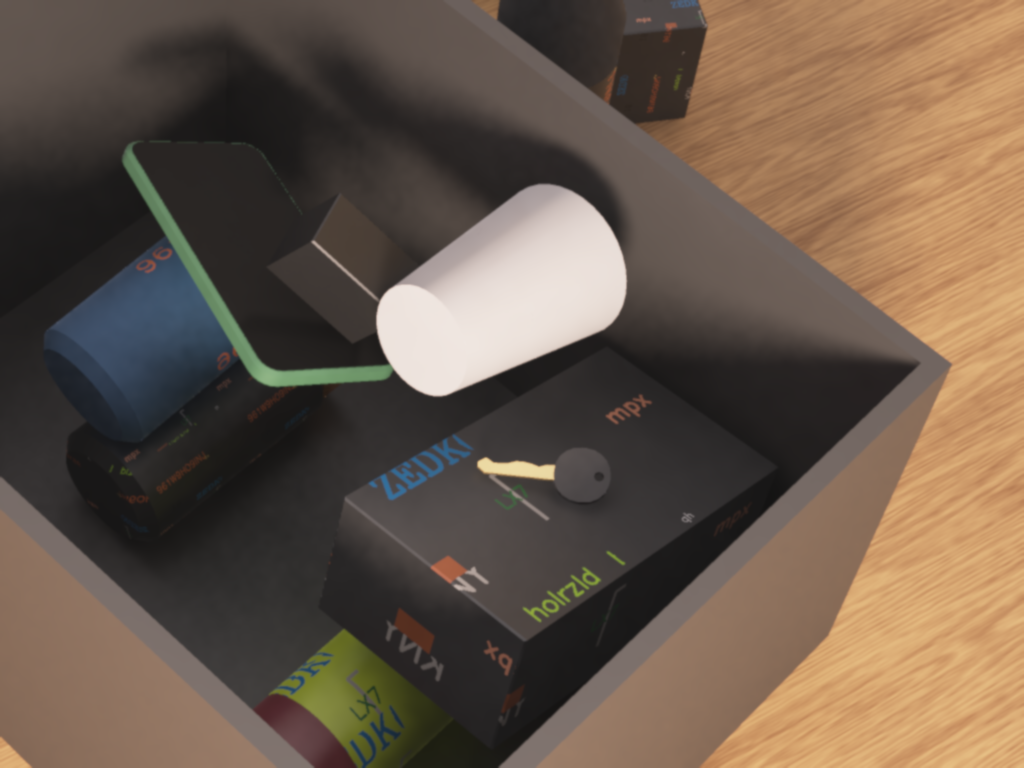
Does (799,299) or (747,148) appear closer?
(799,299)

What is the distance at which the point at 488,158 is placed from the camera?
1012mm

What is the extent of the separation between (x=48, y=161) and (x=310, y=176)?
0.445 ft

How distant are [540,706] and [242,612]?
179mm

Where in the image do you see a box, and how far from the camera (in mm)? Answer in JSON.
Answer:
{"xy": [534, 560], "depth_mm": 902}

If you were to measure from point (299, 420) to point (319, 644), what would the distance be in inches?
4.17

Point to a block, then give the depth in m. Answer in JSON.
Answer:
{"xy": [341, 265], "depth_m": 0.910}

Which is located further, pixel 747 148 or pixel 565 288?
pixel 747 148

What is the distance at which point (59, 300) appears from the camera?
112.4 centimetres

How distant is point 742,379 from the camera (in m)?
0.976

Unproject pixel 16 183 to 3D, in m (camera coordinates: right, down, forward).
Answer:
(-0.225, -0.091, 1.051)

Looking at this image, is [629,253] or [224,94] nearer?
[629,253]

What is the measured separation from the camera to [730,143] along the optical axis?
4.034 feet

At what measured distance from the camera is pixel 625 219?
3.171ft

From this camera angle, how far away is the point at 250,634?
103.2 cm

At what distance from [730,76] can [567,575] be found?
1.449ft

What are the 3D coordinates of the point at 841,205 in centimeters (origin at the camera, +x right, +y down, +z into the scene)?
(17.3, -9.4, 121.3)

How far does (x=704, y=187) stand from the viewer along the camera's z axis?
92.3 centimetres

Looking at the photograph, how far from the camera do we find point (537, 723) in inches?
40.25
